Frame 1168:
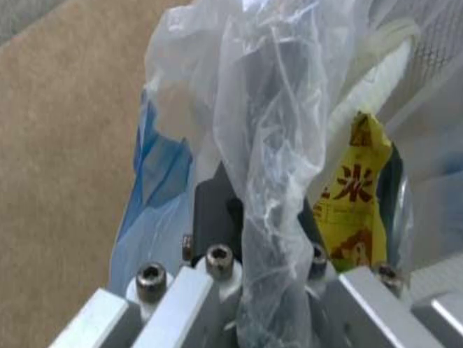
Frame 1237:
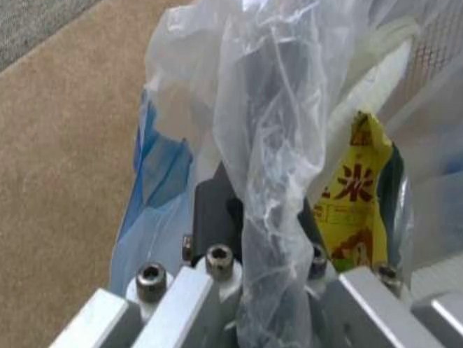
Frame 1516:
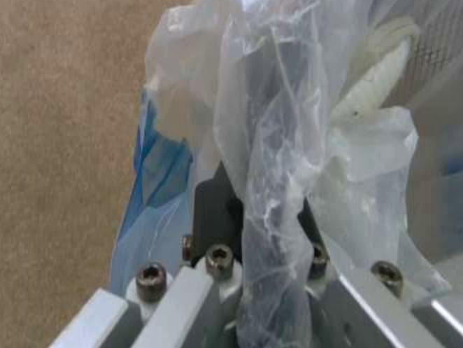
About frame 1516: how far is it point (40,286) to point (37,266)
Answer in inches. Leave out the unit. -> 0.7
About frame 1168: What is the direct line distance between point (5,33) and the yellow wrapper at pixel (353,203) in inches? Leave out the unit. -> 22.7
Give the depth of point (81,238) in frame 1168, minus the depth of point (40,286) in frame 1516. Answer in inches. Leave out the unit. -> 2.9
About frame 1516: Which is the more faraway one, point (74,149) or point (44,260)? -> point (74,149)
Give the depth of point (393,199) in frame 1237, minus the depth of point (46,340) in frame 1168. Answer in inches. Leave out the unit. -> -8.7
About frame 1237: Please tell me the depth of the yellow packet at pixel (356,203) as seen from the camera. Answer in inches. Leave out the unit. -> 6.2
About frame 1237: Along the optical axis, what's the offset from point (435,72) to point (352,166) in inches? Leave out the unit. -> -1.0
